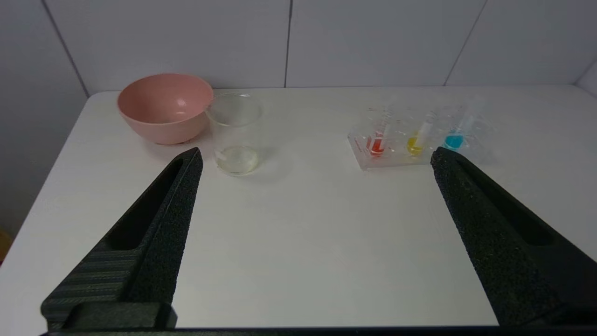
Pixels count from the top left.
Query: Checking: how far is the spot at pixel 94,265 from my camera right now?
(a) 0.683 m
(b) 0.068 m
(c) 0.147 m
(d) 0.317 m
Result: b
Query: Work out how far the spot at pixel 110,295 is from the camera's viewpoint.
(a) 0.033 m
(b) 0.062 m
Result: b
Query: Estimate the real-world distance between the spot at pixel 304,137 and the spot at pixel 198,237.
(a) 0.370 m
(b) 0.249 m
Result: b
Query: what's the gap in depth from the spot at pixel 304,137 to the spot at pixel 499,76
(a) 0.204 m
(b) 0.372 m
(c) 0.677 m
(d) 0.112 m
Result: a
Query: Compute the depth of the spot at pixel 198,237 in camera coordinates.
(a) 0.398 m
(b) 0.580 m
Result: a
